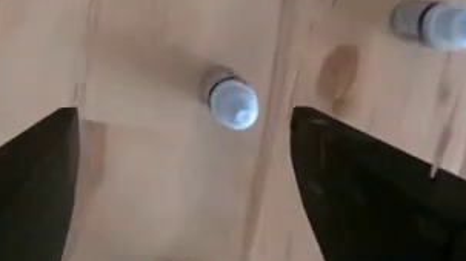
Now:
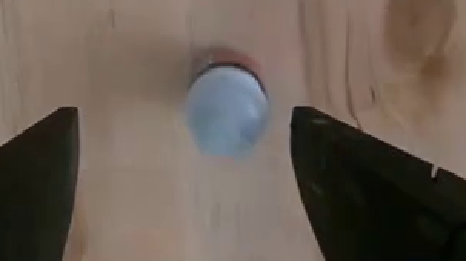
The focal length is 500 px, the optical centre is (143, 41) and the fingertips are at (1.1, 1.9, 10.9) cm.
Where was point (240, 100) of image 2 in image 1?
[248, 102]
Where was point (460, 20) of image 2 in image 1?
[357, 82]
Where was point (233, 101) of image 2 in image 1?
[245, 102]
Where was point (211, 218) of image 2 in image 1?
[193, 171]
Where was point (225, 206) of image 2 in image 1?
[203, 165]
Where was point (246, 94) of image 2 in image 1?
[251, 100]
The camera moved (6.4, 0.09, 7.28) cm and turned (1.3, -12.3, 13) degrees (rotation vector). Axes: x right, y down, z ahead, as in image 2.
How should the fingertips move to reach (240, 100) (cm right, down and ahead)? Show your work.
Same point in image 1: (248, 102)
Lens distortion: small
Without the rotation = (248, 102) rotated by (-1.3, 12.3, -13) degrees = (380, 79)
Disparity in x = 380 - 240 = 140 px
Pixels from centre = 380 - 143 = 237 px
Depth = (focal length × move right - pixels from centre × move ahead) / disparity = (500 × 6.4 - 237 × 7.28) / 140 = (3200 - 1725.36) / 140 = 1474.64 / 140 = 10.5 cm
Right of the camera = (x - centre x) × depth / focal length = (240 - 143) × 10.5 / 500 = 2.0 cm
Down from the camera = (y - centre y) × depth / focal length = (100 - 41) × 10.5 / 500 = 1.2 cm
Offset = (right, down, depth) - fingertips = (2.0, 1.2, 10.5) - (1.1, 1.9, 10.9) = (0.9, -0.7, -0.4) cm
Would closing now pinch that exact spot? yes
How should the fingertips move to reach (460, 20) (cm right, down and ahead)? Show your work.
Same point in image 1: (357, 82)
Lens distortion: small
Without the rotation = (357, 82) rotated by (-1.3, 12.3, -13) degrees = (505, 31)
Disparity in x = 505 - 460 = 45 px
Pixels from centre = 505 - 143 = 362 px
Depth = (focal length × move right - pixels from centre × move ahead) / disparity = (500 × 6.4 - 362 × 7.28) / 45 = (3200 - 2635.36) / 45 = 564.64 / 45 = 12.5 cm
Right of the camera = (x - centre x) × depth / focal length = (460 - 143) × 12.5 / 500 = 7.9 cm
Down from the camera = (y - centre y) × depth / focal length = (20 - 41) × 12.5 / 500 = -0.5 cm
Offset = (right, down, depth) - fingertips = (7.9, -0.5, 12.5) - (1.1, 1.9, 10.9) = (6.8, -2.4, 1.6) cm
Would closing now pinch that exact spot? no
